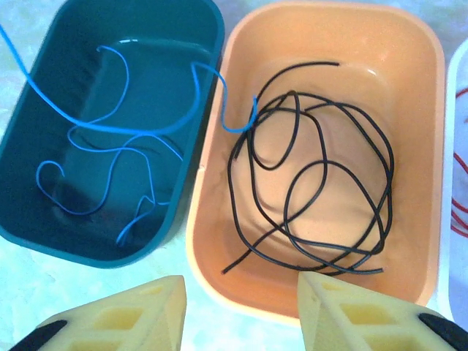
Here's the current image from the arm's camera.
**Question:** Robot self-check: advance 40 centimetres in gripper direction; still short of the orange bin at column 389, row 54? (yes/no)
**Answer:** no

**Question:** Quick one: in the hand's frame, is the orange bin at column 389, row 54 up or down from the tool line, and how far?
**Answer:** up: 6.5 centimetres

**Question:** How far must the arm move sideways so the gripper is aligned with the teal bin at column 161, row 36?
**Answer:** left: 8.1 centimetres

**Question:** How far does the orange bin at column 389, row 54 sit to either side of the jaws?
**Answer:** right: 13.3 centimetres

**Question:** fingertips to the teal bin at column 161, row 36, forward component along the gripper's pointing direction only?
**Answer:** 26.9 centimetres

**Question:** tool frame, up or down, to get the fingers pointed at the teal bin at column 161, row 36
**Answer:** up

